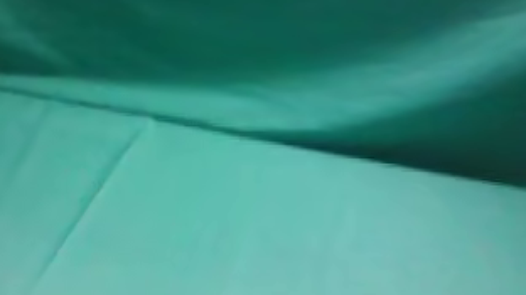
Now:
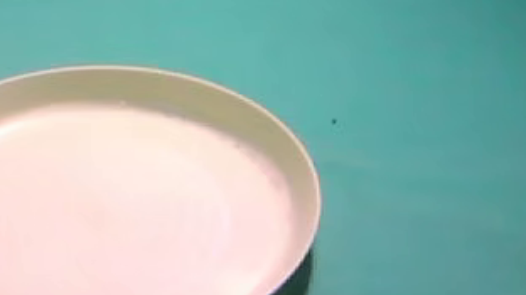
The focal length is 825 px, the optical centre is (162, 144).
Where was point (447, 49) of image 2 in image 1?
out of view
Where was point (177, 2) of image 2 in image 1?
[377, 284]
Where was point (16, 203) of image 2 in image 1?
out of view
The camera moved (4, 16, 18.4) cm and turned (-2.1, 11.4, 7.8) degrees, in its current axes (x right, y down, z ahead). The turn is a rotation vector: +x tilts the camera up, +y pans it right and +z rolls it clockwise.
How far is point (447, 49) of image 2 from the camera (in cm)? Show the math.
Same point in image 1: out of view, so can't triangulate
Depth by eye ≈ 46.5 cm
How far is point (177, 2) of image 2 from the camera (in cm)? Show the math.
Same point in image 1: (377, 284)
Lens distortion: small
Without the rotation = (377, 284) rotated by (2.1, -11.4, -7.8) degrees = (222, 231)
Shift in y = 231 - 2 = 229 px
Pixels from centre = 231 - 144 = 87 px
Depth = (focal length · move down - pixels from centre · move ahead) / shift = (825 · 16 - 87 · 18.4) / 229 = (13200 - 1600.8) / 229 = 11599.2 / 229 = 50.7 cm
